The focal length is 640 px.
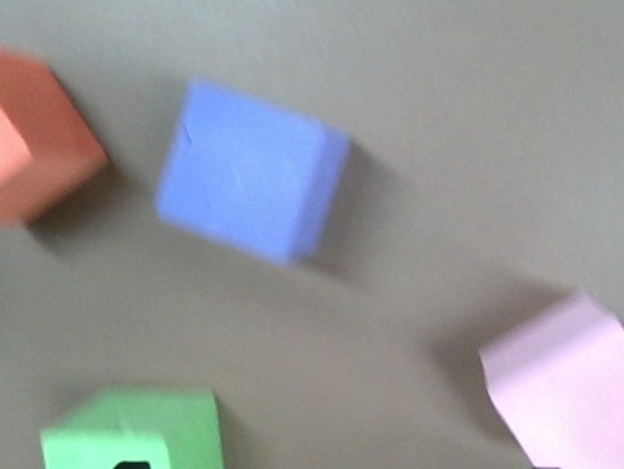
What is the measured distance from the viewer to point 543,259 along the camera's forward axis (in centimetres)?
30.2

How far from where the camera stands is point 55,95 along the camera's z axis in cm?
33.4

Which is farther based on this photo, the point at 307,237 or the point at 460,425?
the point at 460,425

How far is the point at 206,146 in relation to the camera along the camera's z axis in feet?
0.891

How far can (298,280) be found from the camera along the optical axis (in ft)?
1.079

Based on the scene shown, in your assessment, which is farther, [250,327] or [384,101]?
[250,327]

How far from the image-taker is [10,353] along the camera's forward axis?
368 mm

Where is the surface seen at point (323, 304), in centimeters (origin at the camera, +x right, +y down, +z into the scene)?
(0.6, 3.5, 32.7)

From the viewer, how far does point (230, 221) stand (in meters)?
0.272

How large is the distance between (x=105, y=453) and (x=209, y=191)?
0.127m

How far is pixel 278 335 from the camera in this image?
33.4cm

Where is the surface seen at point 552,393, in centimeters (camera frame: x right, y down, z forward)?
(9.6, 6.3, 24.5)

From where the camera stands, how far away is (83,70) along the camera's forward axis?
343 mm

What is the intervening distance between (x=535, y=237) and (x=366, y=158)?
0.091m

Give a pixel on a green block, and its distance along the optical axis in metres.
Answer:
[187, 458], 0.306 metres

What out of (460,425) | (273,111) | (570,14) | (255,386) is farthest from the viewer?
(255,386)

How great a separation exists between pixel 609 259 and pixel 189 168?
198 mm

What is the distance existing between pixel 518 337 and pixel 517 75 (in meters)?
0.125
